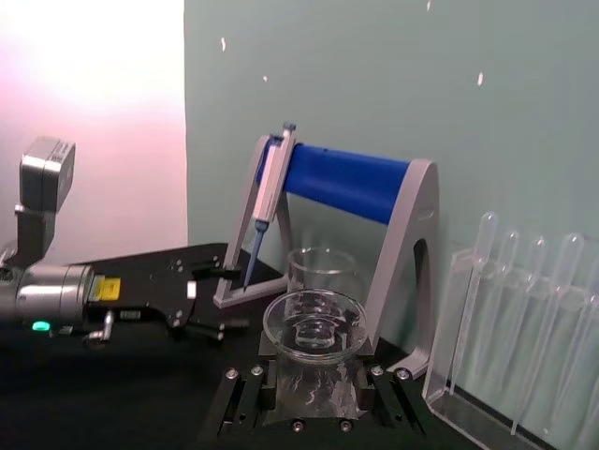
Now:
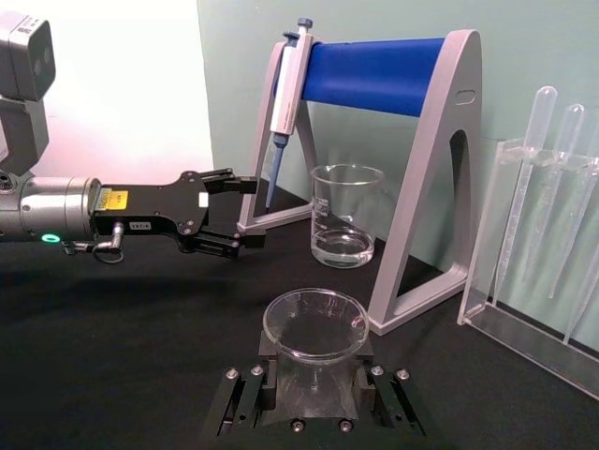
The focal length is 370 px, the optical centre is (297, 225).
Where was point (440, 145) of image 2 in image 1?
[405, 250]
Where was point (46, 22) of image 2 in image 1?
[73, 146]
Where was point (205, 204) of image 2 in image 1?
[193, 294]
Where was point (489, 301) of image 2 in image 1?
[448, 386]
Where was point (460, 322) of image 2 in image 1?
hidden
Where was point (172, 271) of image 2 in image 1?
[149, 348]
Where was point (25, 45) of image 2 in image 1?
[58, 171]
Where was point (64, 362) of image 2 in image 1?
out of view
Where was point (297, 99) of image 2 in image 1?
[278, 192]
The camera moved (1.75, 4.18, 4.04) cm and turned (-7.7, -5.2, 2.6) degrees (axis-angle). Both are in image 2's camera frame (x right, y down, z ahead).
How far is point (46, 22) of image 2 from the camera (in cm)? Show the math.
Same point in image 1: (73, 146)
Lens distortion: small
Without the rotation = (73, 146) rotated by (7.7, 5.2, -2.6) degrees = (105, 107)
Shift in y = 107 − 22 = 85 px
Pixels from centre = 107 − 225 = -118 px
Depth = (focal length × move down − pixels from centre × move ahead) / shift = (370 × 4.18 − (-118) × 4.04) / 85 = (1546.6 − (-476.72)) / 85 = 2023.32 / 85 = 23.8 cm
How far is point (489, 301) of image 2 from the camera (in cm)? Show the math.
Same point in image 1: (448, 386)
Lens distortion: small
Without the rotation = (448, 386) rotated by (7.7, 5.2, -2.6) degrees = (487, 328)
Shift in y = 328 − 301 = 27 px
Pixels from centre = 328 − 225 = 103 px
Depth = (focal length × move down − pixels from centre × move ahead) / shift = (370 × 4.18 − 103 × 4.04) / 27 = (1546.6 − 416.12) / 27 = 1130.48 / 27 = 41.9 cm
